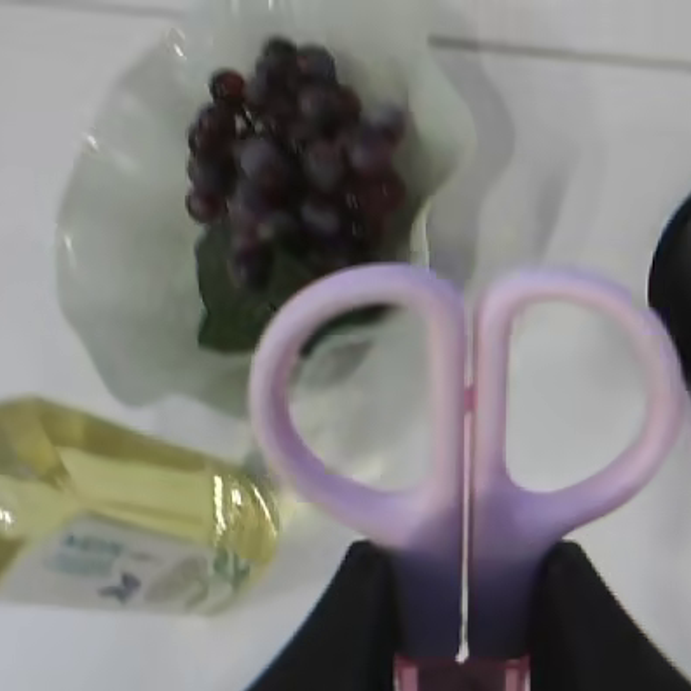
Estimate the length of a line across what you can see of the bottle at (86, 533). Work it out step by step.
Physical span ≈ 7.0 cm
Endpoints: (80, 607), (96, 419)
Apparent span = sqrt((96 - 80)^2 + (607 - 419)^2) = 189 px
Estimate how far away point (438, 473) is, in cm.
10.5
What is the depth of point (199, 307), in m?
0.443
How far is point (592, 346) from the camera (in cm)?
36.7
